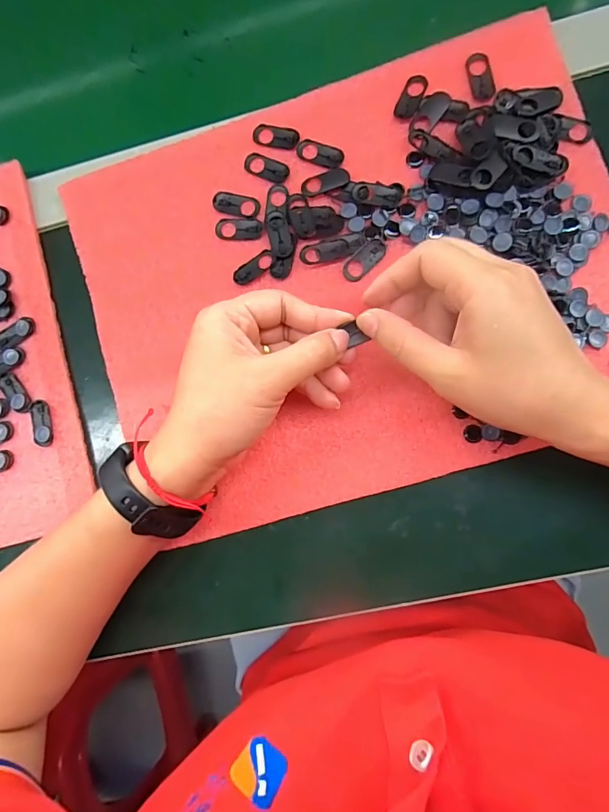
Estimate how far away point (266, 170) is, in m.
0.29
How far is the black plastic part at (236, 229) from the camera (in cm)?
30.0
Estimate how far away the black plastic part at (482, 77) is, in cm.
28.5
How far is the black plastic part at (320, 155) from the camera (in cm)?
29.4
